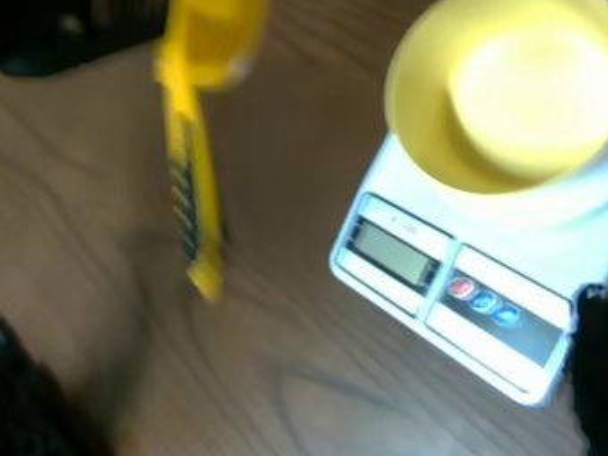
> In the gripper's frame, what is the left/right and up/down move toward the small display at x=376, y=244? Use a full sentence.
To center the small display at x=376, y=244 on the tool axis, the gripper moves 6.0 centimeters to the right and 13.2 centimeters down.
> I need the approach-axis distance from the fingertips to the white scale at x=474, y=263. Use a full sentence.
In the gripper's forward direction, the gap from the tips to the white scale measures 20.5 centimeters.
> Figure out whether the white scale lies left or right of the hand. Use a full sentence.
In the photo, the white scale is found to the right of the gripper.
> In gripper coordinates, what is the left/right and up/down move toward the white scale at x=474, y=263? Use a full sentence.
The alignment correction needed for the white scale at x=474, y=263 in the end effector's frame is 10.9 centimeters to the right and 12.0 centimeters down.
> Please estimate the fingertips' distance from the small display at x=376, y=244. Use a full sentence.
The small display at x=376, y=244 lies roughly 28.5 centimeters from the fingertips.
